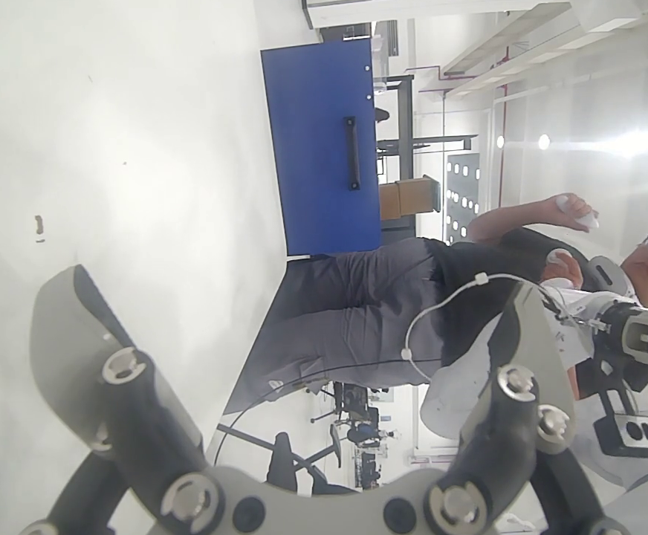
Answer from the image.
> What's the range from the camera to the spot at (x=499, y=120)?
roughly 684.9 cm
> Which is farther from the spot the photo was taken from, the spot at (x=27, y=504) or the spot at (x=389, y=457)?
the spot at (x=389, y=457)
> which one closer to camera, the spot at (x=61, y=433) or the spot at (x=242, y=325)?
the spot at (x=61, y=433)
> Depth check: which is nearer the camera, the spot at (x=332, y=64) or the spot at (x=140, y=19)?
the spot at (x=140, y=19)
